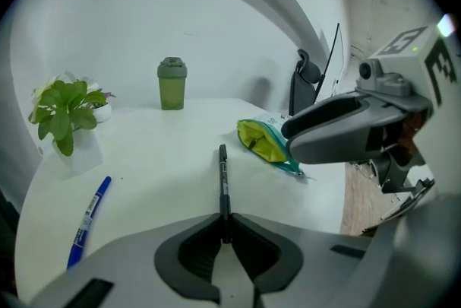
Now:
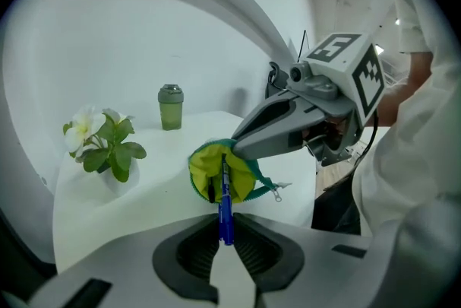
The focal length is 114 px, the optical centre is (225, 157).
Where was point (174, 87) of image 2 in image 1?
[176, 60]
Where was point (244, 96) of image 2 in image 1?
[267, 86]
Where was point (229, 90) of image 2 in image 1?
[249, 79]
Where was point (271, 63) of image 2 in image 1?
[300, 51]
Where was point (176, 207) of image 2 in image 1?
[125, 202]
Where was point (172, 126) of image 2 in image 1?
[171, 106]
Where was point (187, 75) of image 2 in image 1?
[201, 56]
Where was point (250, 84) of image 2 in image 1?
[274, 74]
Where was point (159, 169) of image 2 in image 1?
[132, 149]
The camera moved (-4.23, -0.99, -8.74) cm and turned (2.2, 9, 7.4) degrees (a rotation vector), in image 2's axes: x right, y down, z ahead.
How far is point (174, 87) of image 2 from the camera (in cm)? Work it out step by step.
In image 1: (176, 60)
Lens distortion: too large to triangulate
Depth by eye ≈ 31.2 cm
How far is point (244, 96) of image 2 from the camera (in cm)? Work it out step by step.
In image 1: (267, 86)
Lens distortion: too large to triangulate
Depth by eye ≈ 96.3 cm
